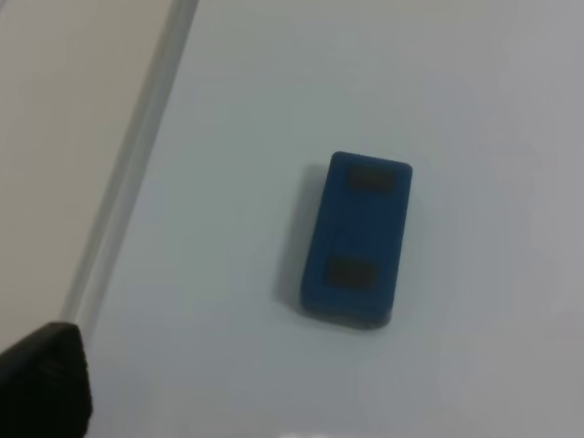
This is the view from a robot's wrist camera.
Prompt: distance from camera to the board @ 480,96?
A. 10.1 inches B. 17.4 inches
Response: B

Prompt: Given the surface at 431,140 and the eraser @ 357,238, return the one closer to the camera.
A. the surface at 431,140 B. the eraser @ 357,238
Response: B

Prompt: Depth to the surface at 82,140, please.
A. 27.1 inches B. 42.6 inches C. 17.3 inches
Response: C

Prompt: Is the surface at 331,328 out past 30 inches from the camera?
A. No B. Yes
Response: A

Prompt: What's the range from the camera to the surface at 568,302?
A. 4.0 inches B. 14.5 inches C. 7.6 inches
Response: B

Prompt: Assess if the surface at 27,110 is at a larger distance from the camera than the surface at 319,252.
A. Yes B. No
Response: A

